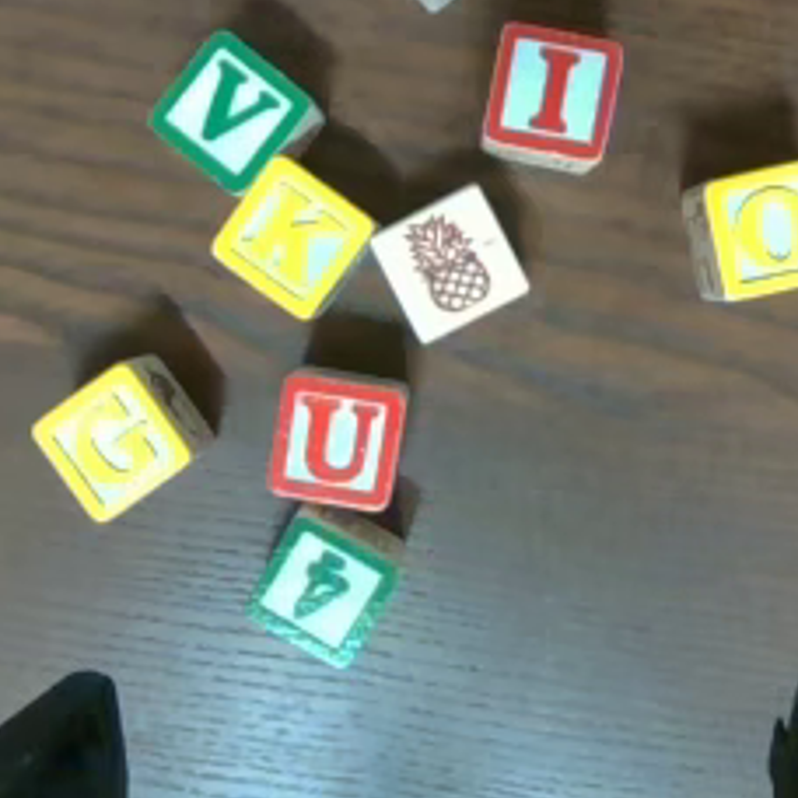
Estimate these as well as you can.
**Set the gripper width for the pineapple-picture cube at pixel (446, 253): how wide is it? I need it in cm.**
Looks like 3.0 cm.

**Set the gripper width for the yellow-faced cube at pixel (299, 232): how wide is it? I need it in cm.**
Looks like 3.1 cm.

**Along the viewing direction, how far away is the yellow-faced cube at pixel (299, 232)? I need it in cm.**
That's 27.8 cm.

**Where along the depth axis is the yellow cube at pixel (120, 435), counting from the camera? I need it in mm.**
Roughly 281 mm.

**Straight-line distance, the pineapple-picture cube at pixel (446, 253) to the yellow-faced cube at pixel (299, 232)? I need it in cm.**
roughly 3.6 cm

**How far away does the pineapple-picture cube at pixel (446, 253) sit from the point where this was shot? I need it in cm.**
Its depth is about 27.8 cm.

